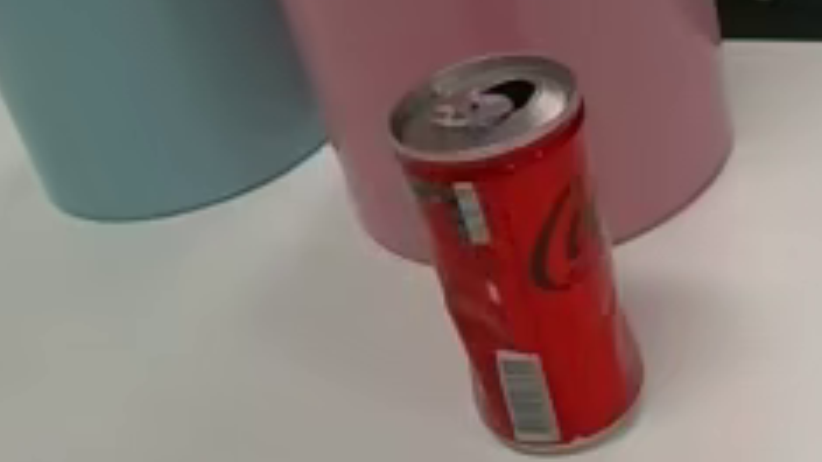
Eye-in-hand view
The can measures forty-six millimetres across.
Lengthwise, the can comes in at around one hundred thirteen millimetres.
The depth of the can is three hundred fifty-six millimetres.
